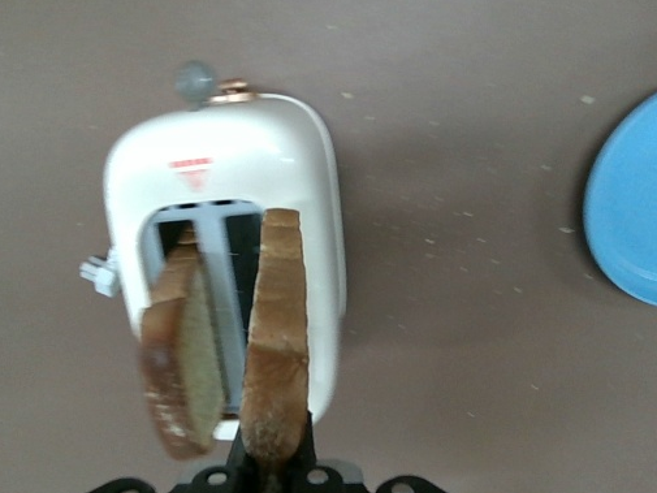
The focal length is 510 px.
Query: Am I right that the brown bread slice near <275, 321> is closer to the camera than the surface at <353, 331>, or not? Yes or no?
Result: Yes
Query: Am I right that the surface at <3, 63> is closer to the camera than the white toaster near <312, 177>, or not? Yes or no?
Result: No
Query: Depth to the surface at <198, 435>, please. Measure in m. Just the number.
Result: 0.265
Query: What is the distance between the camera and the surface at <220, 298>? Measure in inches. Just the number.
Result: 12.2
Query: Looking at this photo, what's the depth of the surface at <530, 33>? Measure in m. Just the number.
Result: 0.401
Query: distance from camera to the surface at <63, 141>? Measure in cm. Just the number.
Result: 44.0
